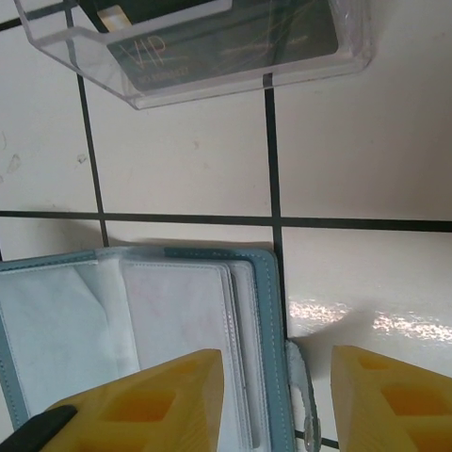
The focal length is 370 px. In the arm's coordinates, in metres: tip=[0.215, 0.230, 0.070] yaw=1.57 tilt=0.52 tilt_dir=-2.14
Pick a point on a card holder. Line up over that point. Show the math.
Card holder: pixel (78, 320)
Going straight down, the gripper lands at: (341, 290)
Error right in the picture ≈ -0.130 m
Error up in the picture ≈ -0.028 m
Picture right, in the arm's axes = (cos(yaw), sin(yaw)) = (cos(1.57), sin(1.57)) = (0.001, 1.000)
Picture up, in the arm's axes = (-sin(yaw), cos(yaw)) = (-1.000, 0.001)
Move = error right * picture right + error up * picture up = -0.130 * (0.001, 1.000) + (-0.028) * (-1.000, 0.001) = (0.028, -0.130) m
New position = tip + move = (0.215, 0.230) + (0.028, -0.130) = (0.243, 0.100) m
Distance to move = sqrt(0.028^2 + (-0.130)^2) = 0.133 m
Lined up to begin with (within 0.02 m)? 0.133 >= 0.02, so no
